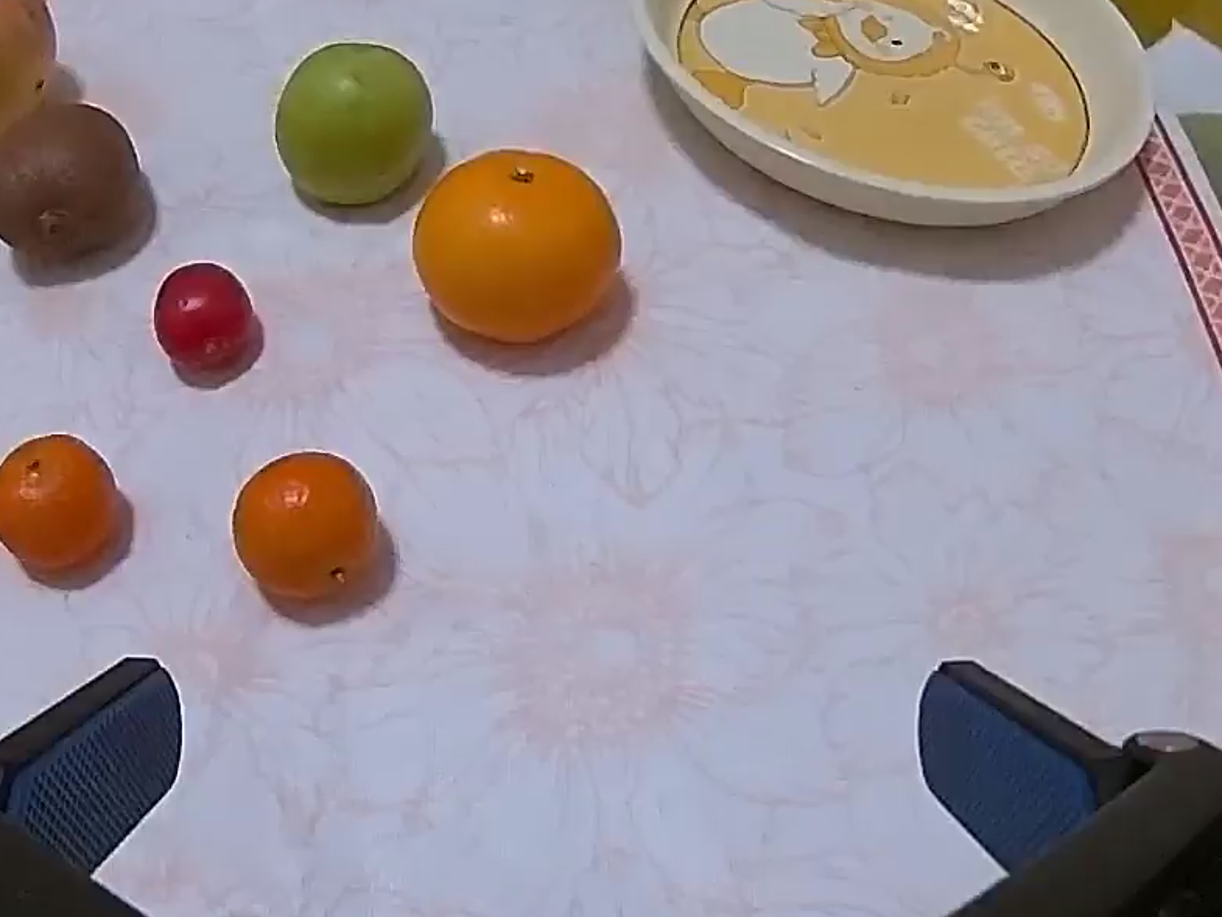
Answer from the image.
Prompt: What's the actual width across the orange near (511,235)? Round it. Spell it out.
Response: six centimetres

Prompt: Can you tell me which is farther away, the orange near (511,235) or the bowl near (892,52)?
Response: the bowl

Prompt: What distance is there between the bowl near (892,52) and the brown kiwi near (61,193)? Round it. Spell it out.
Response: thirty-one centimetres

